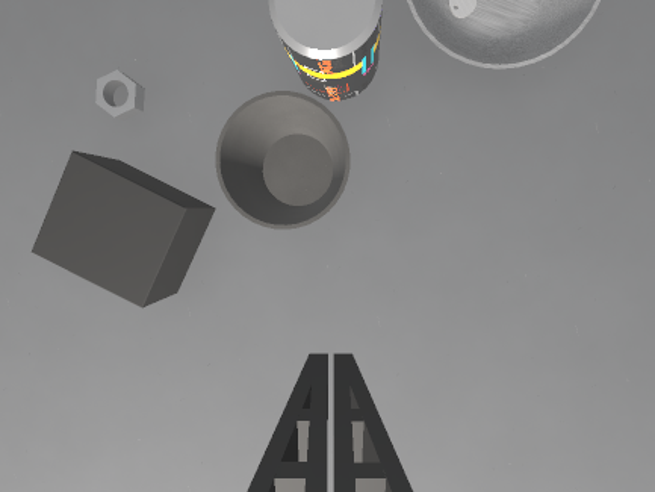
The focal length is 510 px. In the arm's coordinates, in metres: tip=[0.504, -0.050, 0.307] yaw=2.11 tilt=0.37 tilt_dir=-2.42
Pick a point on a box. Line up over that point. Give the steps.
Box: pixel (121, 229)
Spot straight below the gripper: (358, 248)
Error right in the picture ~ -0.169 m
Error up in the picture ~ 0.018 m
Picture right, in the arm's axes = (cos(yaw), sin(yaw)) = (cos(2.11), sin(2.11)) = (-0.513, 0.858)
Picture up, in the arm's axes = (-sin(yaw), cos(yaw)) = (-0.858, -0.513)
Move = error right * picture right + error up * picture up = -0.169 * (-0.513, 0.858) + 0.018 * (-0.858, -0.513) = (0.071, -0.154) m
New position = tip + move = (0.504, -0.050) + (0.071, -0.154) = (0.575, -0.204) m
Length of the move = sqrt(0.071**2 + (-0.154)**2) = 0.170 m
Lined up before the move (within 0.02 m)? 0.170 >= 0.02, so no
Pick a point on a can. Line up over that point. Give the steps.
Can: pixel (330, 43)
Spot straight below the gripper: (358, 248)
Error right in the picture ~ -0.016 m
Error up in the picture ~ 0.127 m
Picture right, in the arm's axes = (cos(yaw), sin(yaw)) = (cos(2.11), sin(2.11)) = (-0.513, 0.858)
Picture up, in the arm's axes = (-sin(yaw), cos(yaw)) = (-0.858, -0.513)
Move = error right * picture right + error up * picture up = -0.016 * (-0.513, 0.858) + 0.127 * (-0.858, -0.513) = (-0.101, -0.079) m
New position = tip + move = (0.504, -0.050) + (-0.101, -0.079) = (0.403, -0.129) m
Length of the move = sqrt((-0.101)**2 + (-0.079)**2) = 0.128 m
Lined up before the move (within 0.02 m)? 0.128 >= 0.02, so no
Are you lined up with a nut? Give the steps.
Nut: pixel (109, 90)
Spot straight below the gripper: (358, 248)
Error right in the picture ~ -0.205 m
Error up in the picture ~ 0.129 m
Picture right, in the arm's axes = (cos(yaw), sin(yaw)) = (cos(2.11), sin(2.11)) = (-0.513, 0.858)
Picture up, in the arm's axes = (-sin(yaw), cos(yaw)) = (-0.858, -0.513)
Move = error right * picture right + error up * picture up = -0.205 * (-0.513, 0.858) + 0.129 * (-0.858, -0.513) = (-0.006, -0.242) m
New position = tip + move = (0.504, -0.050) + (-0.006, -0.242) = (0.498, -0.292) m
Length of the move = sqrt((-0.006)**2 + (-0.242)**2) = 0.242 m
Lined up (within 0.02 m)? 0.242 >= 0.02, so no
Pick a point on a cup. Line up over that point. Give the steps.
Cup: pixel (282, 159)
Spot straight below the gripper: (358, 248)
Error right in the picture ~ -0.064 m
Error up in the picture ~ 0.073 m
Picture right, in the arm's axes = (cos(yaw), sin(yaw)) = (cos(2.11), sin(2.11)) = (-0.513, 0.858)
Picture up, in the arm's axes = (-sin(yaw), cos(yaw)) = (-0.858, -0.513)
Move = error right * picture right + error up * picture up = -0.064 * (-0.513, 0.858) + 0.073 * (-0.858, -0.513) = (-0.030, -0.092) m
New position = tip + move = (0.504, -0.050) + (-0.030, -0.092) = (0.474, -0.142) m
Length of the move = sqrt((-0.030)**2 + (-0.092)**2) = 0.097 m
Lined up before the move (within 0.02 m)? 0.097 >= 0.02, so no
